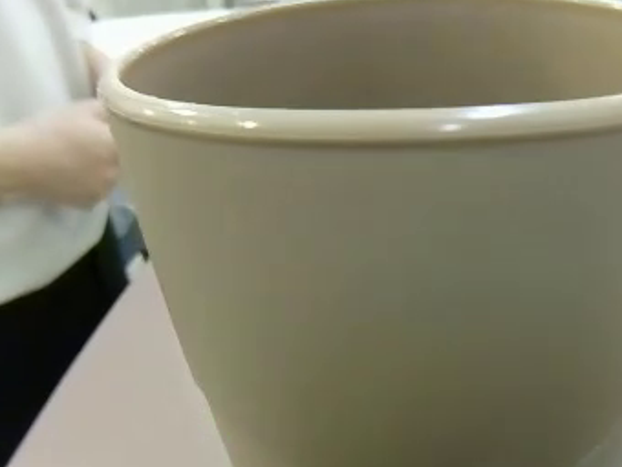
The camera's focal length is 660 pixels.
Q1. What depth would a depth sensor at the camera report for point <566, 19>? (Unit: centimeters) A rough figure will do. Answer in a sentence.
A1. Point <566, 19> has a depth from the camera of 10 cm.

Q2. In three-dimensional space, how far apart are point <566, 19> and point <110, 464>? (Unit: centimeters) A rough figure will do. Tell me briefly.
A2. Straight-line distance, point <566, 19> to point <110, 464>: 27 cm.

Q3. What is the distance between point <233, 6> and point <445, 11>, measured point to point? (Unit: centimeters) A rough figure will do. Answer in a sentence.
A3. A string stretched from point <233, 6> to point <445, 11> would measure 403 cm.

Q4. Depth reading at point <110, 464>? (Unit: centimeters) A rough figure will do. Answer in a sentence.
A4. The camera is separated from point <110, 464> by 28 cm.

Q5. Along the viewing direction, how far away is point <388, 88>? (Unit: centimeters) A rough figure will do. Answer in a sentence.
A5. The distance from the camera to point <388, 88> is 11 cm.

